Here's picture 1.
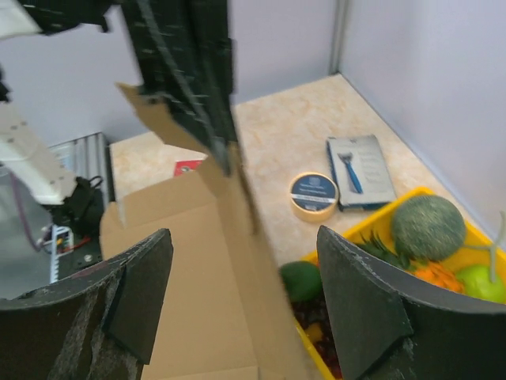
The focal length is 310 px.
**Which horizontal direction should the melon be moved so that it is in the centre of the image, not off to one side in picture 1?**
left

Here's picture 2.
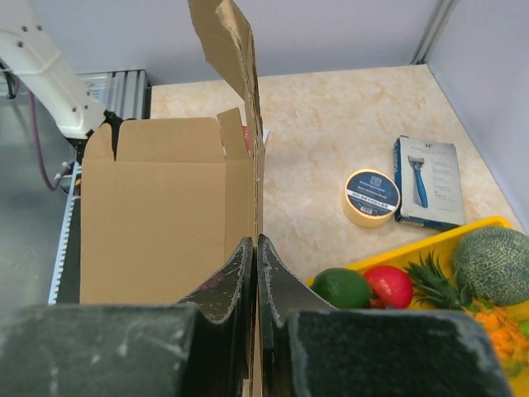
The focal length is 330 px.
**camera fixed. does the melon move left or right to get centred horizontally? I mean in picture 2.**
left

